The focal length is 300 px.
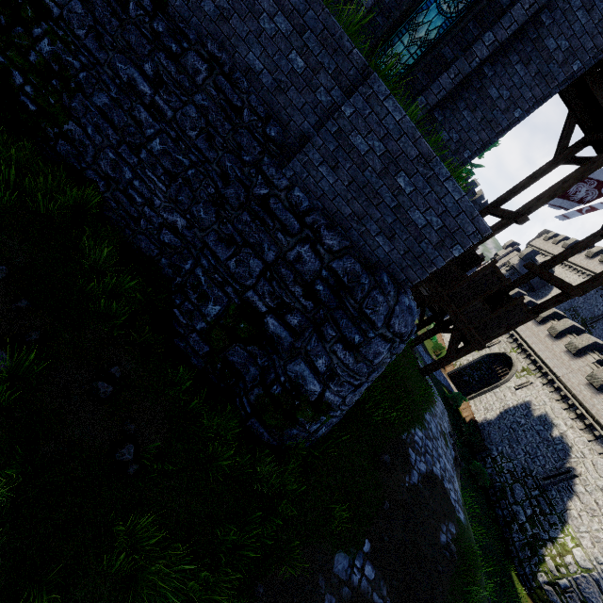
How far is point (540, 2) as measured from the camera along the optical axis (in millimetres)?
7223

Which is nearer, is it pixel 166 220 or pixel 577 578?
pixel 166 220

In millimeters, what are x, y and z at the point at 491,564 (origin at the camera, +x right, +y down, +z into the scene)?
(9588, 13299, 15227)

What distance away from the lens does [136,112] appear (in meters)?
5.91

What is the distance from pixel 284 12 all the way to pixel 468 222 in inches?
189

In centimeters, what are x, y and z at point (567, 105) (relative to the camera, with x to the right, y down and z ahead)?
(1041, -769, 1180)

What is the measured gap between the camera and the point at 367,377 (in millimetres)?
6582

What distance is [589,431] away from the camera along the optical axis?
2034cm

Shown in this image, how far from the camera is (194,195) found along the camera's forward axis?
621cm

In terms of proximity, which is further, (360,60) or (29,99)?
(29,99)

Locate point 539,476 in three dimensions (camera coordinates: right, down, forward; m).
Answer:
(15.97, 11.73, 20.23)

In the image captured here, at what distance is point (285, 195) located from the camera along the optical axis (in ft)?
19.6

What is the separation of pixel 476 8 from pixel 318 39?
566 cm

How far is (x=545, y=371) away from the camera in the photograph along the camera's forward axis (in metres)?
25.8

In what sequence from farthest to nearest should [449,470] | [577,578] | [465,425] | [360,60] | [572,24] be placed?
[465,425] → [577,578] → [449,470] → [572,24] → [360,60]

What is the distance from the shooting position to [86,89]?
589 cm

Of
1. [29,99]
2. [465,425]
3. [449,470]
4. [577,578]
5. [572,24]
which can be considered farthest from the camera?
[465,425]

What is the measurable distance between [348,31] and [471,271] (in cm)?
5854

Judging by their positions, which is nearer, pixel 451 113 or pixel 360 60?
pixel 360 60

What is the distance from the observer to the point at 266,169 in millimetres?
5895

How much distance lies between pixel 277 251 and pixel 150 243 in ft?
9.13

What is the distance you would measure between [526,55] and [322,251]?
26.1 ft

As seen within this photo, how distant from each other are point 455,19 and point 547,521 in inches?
1004
